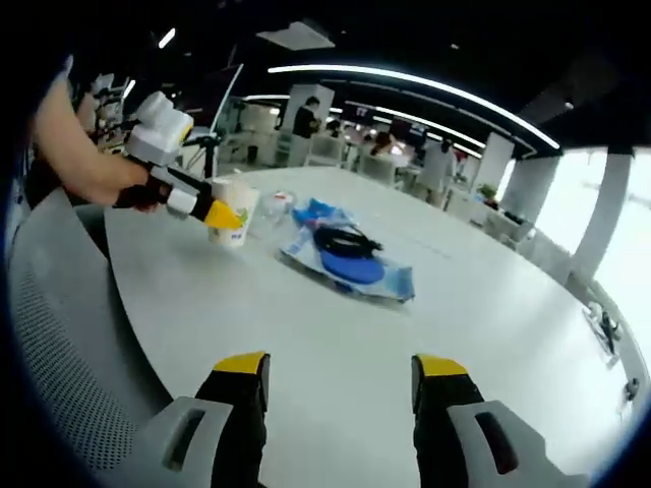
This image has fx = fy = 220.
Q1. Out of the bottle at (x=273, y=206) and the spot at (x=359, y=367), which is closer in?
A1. Closer: the spot at (x=359, y=367)

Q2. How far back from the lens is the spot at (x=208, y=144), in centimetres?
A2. It's roughly 61.0cm from the lens.

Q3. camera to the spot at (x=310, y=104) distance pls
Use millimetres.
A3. Estimated at 2843mm.

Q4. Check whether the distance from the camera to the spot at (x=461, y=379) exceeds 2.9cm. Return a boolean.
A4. true

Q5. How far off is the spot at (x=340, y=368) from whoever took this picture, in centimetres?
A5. It's roughly 19.9cm from the lens.

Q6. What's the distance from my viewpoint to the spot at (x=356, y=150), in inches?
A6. Roughly 120.8in from the viewpoint.

